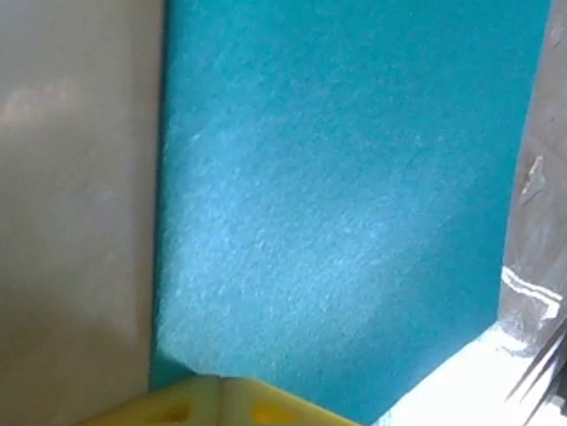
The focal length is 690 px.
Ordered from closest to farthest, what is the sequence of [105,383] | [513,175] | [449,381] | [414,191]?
1. [105,383]
2. [414,191]
3. [513,175]
4. [449,381]

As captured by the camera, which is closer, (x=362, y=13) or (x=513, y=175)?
(x=362, y=13)

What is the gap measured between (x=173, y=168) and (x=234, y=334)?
3.1 cm

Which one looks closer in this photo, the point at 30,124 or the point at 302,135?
the point at 30,124

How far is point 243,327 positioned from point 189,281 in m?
0.016

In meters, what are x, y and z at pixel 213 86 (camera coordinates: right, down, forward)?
(-0.007, -0.013, 0.071)

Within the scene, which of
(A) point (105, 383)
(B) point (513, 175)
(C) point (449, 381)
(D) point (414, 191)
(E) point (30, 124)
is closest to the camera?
(E) point (30, 124)

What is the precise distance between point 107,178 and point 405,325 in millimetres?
93

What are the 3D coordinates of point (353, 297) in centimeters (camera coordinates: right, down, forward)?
(1.1, 1.4, 11.9)

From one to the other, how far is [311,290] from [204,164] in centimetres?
3.8

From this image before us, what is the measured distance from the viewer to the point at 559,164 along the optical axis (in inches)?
7.60

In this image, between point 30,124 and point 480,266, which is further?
point 480,266

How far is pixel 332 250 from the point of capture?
0.106m

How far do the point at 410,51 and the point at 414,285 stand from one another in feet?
0.176

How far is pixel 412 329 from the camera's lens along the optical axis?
14.7 centimetres

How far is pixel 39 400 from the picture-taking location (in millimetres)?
70

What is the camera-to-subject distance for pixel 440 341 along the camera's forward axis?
0.545 feet

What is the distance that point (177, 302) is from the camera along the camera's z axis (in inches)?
3.19

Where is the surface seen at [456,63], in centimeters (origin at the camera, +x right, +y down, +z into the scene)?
(2.8, -2.5, 11.5)

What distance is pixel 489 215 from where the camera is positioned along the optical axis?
15.8cm

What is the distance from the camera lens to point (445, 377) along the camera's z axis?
0.613ft

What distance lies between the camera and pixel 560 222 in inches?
8.70

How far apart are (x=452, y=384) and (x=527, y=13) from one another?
0.347 feet
